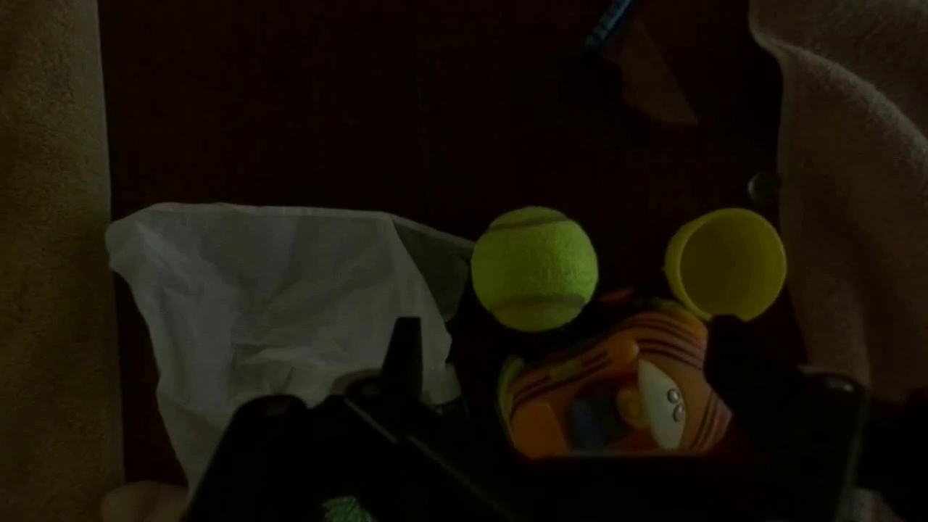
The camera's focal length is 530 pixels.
- Quick check: the tennis-ball-sized yellow-green ball located at (534,268) wider than 3 cm?
- Yes
- Checking: how far is the yellow bowl located at (728,264) from my camera right now?
- 28.9 cm
- Does the yellow bowl located at (728,264) fit in 3 cm of space side to side?
- No
- Give an estimate of the distance between the tennis-ball-sized yellow-green ball located at (534,268) and the yellow bowl located at (728,264).
- 11.6 cm
